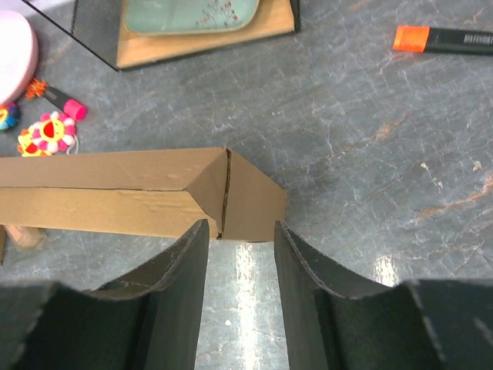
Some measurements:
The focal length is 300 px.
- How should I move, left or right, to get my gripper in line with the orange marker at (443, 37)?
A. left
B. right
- B
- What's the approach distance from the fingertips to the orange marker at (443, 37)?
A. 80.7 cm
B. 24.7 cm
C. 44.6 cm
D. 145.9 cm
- B
